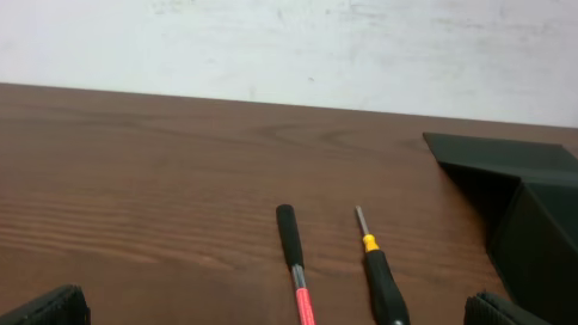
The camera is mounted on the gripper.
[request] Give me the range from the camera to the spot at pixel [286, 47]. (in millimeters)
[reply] around 564 millimeters
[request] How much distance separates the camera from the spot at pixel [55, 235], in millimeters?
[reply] around 335 millimeters
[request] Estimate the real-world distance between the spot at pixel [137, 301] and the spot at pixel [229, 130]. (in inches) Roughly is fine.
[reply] around 11 inches
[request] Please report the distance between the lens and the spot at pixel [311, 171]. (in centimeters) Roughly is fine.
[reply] around 46 centimeters
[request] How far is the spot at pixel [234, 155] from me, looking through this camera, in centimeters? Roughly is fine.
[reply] around 48 centimeters
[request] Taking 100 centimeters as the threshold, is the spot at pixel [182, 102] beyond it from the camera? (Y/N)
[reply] N
